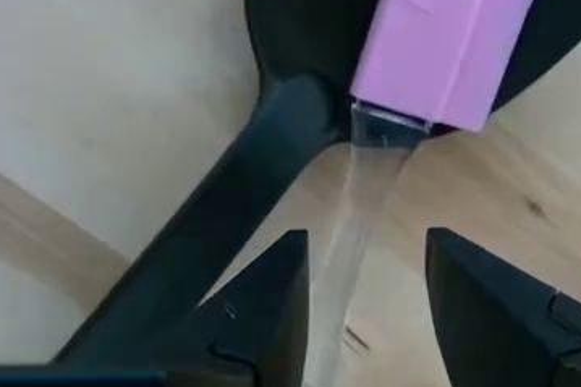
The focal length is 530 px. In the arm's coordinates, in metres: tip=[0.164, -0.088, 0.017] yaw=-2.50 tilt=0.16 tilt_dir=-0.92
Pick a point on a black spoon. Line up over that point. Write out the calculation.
Black spoon: at (282, 122)
Spot straight below the gripper: (368, 214)
Offset right in the image ~ -0.021 m
Offset up in the image ~ 0.027 m
Image right, in the arm's axes = (cos(yaw), sin(yaw)) = (cos(-2.50), sin(-2.50)) = (-0.801, -0.598)
Image up, in the arm's axes = (-sin(yaw), cos(yaw)) = (0.598, -0.801)
Move = offset right * image right + offset up * image up = -0.021 * (-0.801, -0.598) + 0.027 * (0.598, -0.801) = (0.033, -0.009) m
New position = tip + move = (0.164, -0.088) + (0.033, -0.009) = (0.197, -0.097) m
Length of the move = sqrt(0.033**2 + (-0.009)**2) = 0.034 m
Lined up before moving (within 0.02 m)? 0.034 >= 0.02, so no
